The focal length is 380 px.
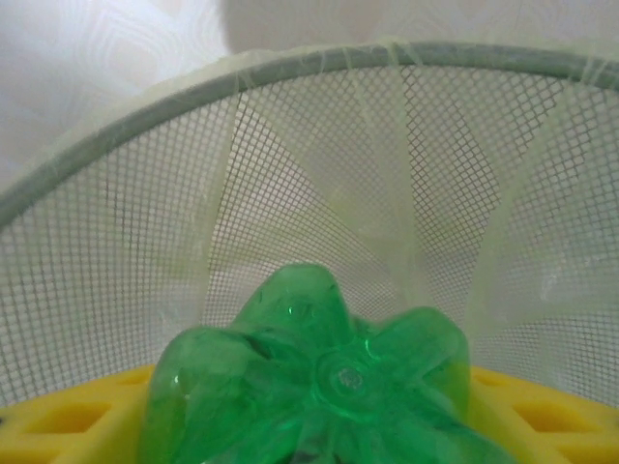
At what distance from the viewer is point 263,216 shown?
196 mm

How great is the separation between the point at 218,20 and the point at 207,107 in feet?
0.258

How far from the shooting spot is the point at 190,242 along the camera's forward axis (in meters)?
0.180

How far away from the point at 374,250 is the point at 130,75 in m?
0.170

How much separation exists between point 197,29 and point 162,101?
8.1 centimetres

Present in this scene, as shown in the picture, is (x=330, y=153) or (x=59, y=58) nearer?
(x=330, y=153)

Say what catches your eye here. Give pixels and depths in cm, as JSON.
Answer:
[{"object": "green bottle", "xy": [314, 383], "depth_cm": 6.8}]

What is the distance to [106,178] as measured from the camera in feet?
0.464

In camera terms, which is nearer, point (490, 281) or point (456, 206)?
point (456, 206)

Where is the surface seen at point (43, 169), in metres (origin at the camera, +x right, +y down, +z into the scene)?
(-0.091, -0.022, 0.128)

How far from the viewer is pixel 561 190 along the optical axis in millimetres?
143

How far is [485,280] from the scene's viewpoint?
199 mm

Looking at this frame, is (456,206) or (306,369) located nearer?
(306,369)

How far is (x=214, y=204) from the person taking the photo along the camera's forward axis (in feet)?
0.578

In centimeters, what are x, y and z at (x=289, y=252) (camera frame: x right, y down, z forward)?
(-1.1, 1.0, 22.2)

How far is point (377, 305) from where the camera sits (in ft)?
0.814

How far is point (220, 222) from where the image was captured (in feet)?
0.606

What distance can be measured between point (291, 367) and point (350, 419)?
0.013 m
